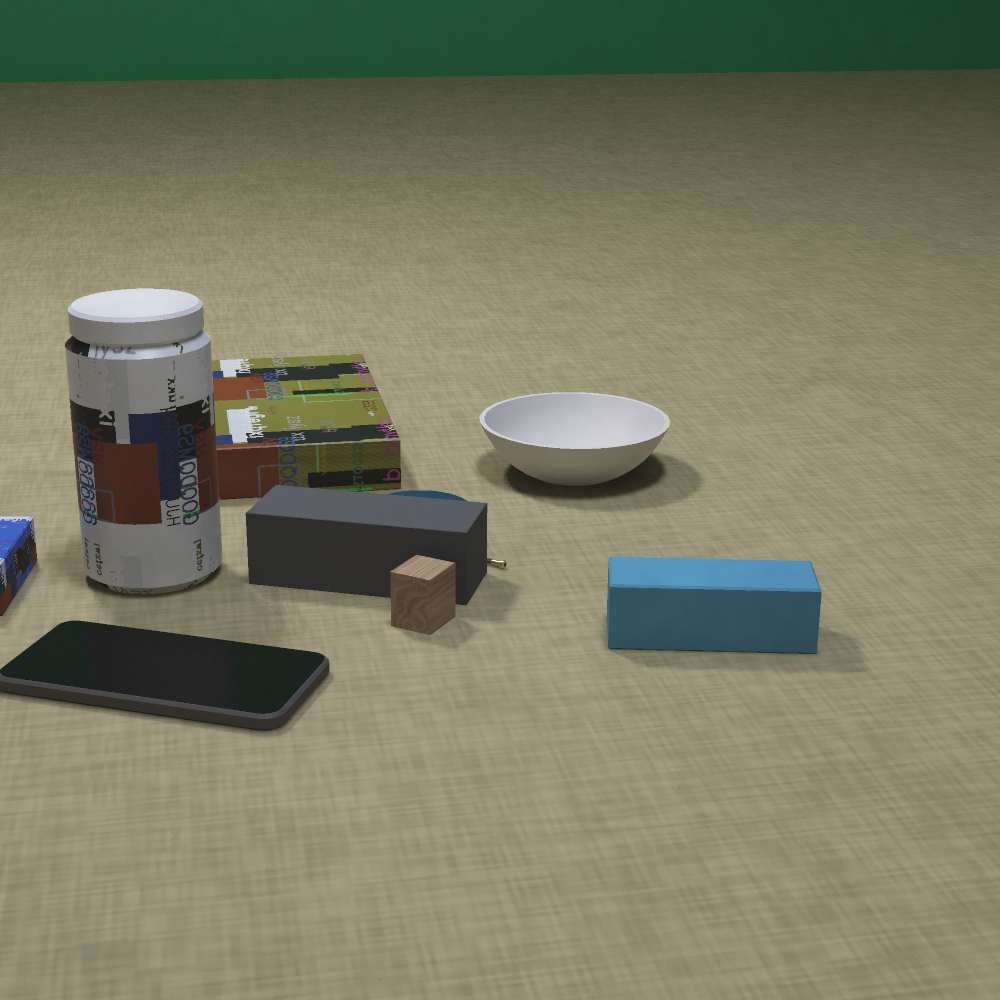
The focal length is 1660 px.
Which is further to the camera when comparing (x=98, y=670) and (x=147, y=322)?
(x=147, y=322)

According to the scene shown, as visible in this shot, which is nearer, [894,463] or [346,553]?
[346,553]

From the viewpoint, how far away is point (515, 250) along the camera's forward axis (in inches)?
66.99

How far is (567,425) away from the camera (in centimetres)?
109.1

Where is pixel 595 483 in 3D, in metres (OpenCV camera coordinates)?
(0.059, -0.010, 1.027)

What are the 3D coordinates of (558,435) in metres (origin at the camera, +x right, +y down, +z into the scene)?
(0.038, -0.042, 1.087)

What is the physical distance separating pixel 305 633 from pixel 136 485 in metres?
0.115

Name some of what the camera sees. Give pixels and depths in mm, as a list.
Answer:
- jar (144, 439): 831 mm
- block (361, 539): 856 mm

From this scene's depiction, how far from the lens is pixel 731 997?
21.77 inches

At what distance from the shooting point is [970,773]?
2.281ft

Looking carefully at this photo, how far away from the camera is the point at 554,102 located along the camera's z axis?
2.899 m

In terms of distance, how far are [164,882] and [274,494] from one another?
0.312 m

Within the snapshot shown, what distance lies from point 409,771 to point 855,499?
0.420 meters

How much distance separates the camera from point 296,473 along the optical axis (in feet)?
3.292

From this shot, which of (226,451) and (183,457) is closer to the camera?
(183,457)

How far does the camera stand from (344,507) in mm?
874

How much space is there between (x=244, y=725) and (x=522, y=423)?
405mm

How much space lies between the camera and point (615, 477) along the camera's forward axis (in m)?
1.026
